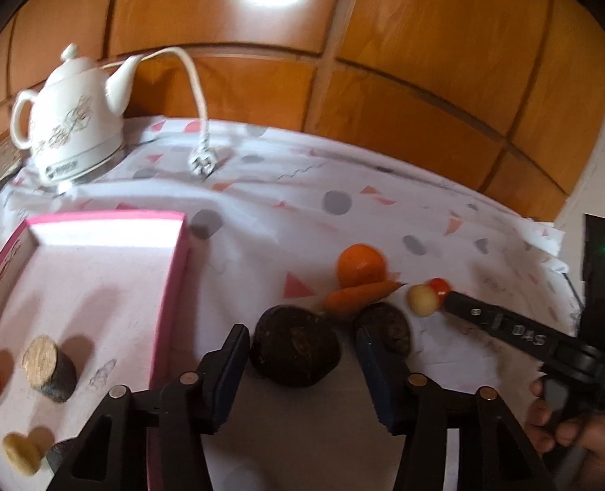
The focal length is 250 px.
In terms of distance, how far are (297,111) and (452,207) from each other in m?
0.30

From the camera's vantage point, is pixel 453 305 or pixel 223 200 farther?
pixel 223 200

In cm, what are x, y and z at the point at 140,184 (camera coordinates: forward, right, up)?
(21.3, -16.4, 6.6)

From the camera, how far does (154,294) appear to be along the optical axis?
14.3 centimetres

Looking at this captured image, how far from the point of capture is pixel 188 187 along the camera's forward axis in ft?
0.70

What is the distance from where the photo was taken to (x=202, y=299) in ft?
0.49

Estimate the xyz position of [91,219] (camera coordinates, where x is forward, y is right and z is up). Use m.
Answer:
(0.148, -0.169, 0.024)

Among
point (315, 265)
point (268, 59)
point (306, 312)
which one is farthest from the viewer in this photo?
point (268, 59)

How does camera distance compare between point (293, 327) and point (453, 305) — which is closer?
point (293, 327)

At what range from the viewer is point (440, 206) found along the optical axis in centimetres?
36.0

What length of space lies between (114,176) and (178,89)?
179 millimetres

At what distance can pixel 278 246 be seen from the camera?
204mm

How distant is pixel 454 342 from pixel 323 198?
188mm

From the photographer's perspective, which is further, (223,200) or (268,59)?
(268,59)

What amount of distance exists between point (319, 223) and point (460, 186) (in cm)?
34.7

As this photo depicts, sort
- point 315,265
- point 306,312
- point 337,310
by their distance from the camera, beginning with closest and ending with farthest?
point 306,312
point 337,310
point 315,265

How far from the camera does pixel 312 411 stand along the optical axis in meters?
0.12

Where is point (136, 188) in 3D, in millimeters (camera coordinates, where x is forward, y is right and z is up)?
(212, -168, 61)

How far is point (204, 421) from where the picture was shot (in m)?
0.06

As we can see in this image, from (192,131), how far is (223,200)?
184 mm

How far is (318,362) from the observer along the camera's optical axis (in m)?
0.12

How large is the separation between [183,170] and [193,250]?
14.4 centimetres

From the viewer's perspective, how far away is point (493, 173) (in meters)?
0.40
